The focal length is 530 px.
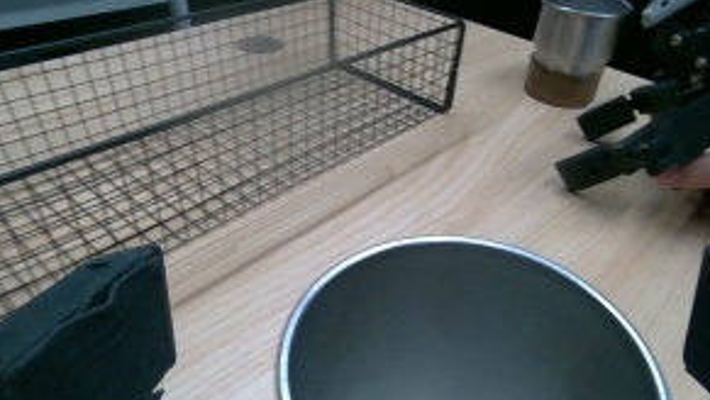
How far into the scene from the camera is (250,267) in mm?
295

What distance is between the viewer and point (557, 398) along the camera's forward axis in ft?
0.489

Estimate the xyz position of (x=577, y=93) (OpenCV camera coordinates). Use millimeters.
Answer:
(198, -95, 470)

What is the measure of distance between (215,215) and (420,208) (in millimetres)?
130

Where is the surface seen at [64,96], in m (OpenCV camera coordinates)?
(-0.240, -0.085, 0.449)

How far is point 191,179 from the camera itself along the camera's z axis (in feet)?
1.178

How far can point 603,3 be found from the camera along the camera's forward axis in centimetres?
48.0

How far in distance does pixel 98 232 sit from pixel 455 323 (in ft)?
0.768

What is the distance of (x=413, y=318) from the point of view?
160 mm

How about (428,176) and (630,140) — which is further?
(428,176)

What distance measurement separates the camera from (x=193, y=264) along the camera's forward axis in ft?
0.966

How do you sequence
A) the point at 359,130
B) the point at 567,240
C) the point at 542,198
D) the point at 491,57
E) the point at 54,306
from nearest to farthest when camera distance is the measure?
the point at 54,306 → the point at 567,240 → the point at 542,198 → the point at 359,130 → the point at 491,57

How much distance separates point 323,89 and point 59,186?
231mm

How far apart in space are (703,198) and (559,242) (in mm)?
137

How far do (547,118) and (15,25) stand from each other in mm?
1742

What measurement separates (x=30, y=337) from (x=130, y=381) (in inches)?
0.76

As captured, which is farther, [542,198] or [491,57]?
[491,57]

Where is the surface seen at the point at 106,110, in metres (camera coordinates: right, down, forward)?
(-0.199, -0.071, 0.433)

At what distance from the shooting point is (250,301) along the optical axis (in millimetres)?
276

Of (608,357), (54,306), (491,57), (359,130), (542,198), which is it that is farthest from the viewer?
(491,57)

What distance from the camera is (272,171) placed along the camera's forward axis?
370 millimetres

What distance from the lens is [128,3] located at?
6.053 ft
